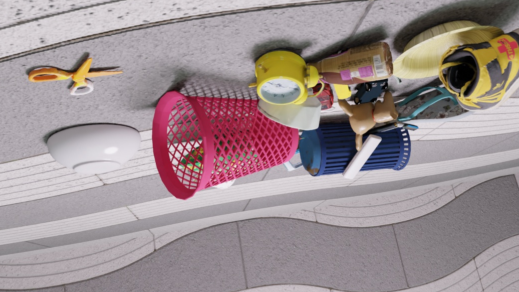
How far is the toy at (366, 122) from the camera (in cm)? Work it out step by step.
Edge pixels: (339, 99), (359, 150)
Real size ≈ 11.9 cm
Size in the image = √((359 - 339)² + (150 - 99)²) = 55 px
Focal length ≈ 460 px
Depth = focal length · real size / size in the image = 460 · 11.9 / 55 = 99.5 cm
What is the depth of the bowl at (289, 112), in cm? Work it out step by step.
Edge pixels: (257, 108), (321, 108)
Real size ≈ 11.3 cm
Size in the image = 321 - 257 = 64 px
Depth = focal length · real size / size in the image = 460 · 11.3 / 64 = 81.2 cm
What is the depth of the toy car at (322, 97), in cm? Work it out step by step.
Edge pixels: (318, 83), (330, 108)
Real size ≈ 5.4 cm
Size in the image = √((330 - 318)² + (108 - 83)²) = 28 px
Depth = focal length · real size / size in the image = 460 · 5.4 / 28 = 88.7 cm
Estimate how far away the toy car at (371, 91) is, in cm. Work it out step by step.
Edge pixels: (354, 94), (387, 89)
Real size ≈ 6.5 cm
Size in the image = √((387 - 354)² + (94 - 89)²) = 33 px
Depth = focal length · real size / size in the image = 460 · 6.5 / 33 = 90.6 cm
